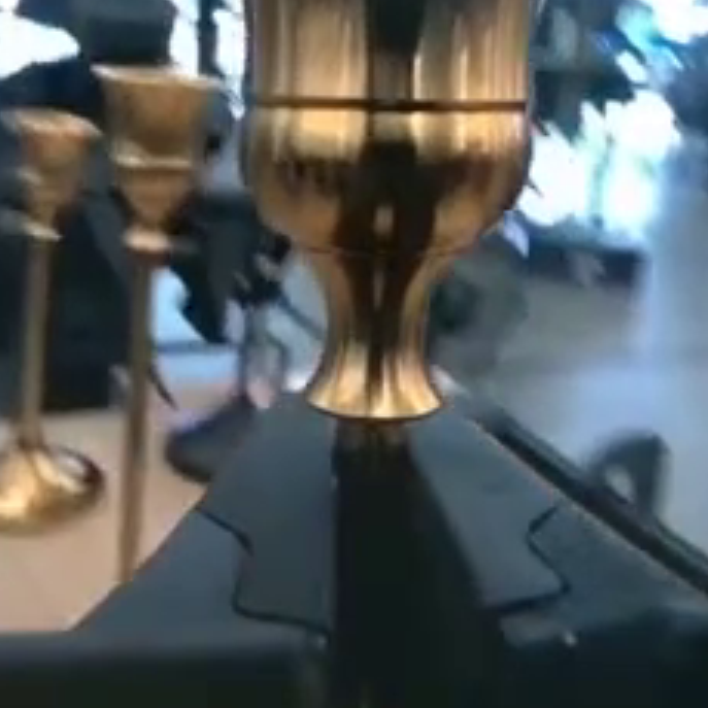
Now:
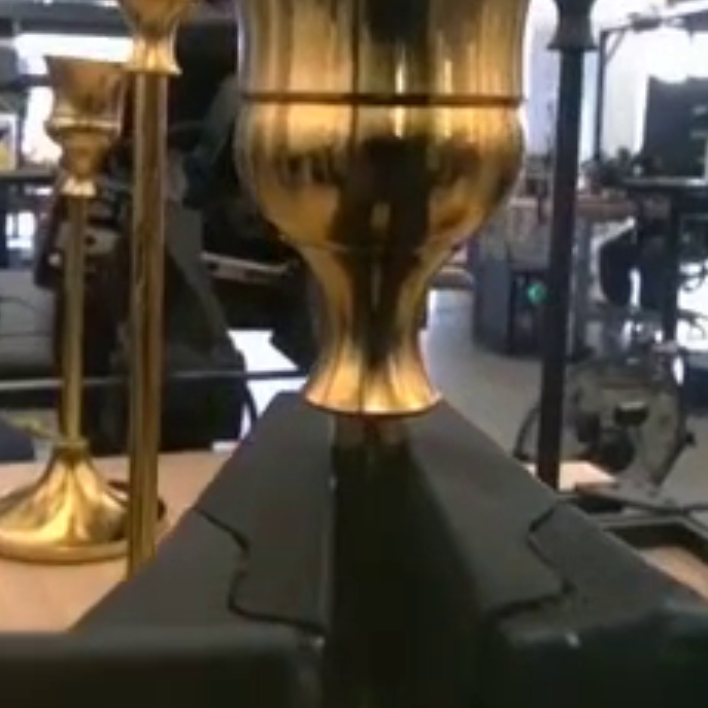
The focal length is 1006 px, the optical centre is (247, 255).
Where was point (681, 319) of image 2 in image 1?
[528, 190]
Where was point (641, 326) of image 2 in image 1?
hidden
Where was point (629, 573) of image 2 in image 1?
on the gripper
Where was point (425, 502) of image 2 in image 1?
on the gripper
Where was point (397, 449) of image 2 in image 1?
on the gripper
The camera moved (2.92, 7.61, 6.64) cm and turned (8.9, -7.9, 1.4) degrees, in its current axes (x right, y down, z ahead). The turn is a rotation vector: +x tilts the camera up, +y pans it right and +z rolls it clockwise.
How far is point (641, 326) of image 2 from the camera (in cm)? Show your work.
In image 1: hidden, so can't triangulate
Depth by eye ≈ 487.2 cm
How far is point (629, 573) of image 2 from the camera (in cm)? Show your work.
In image 1: it moves with the camera, so can't triangulate
Depth by eye ≈ 6.5 cm
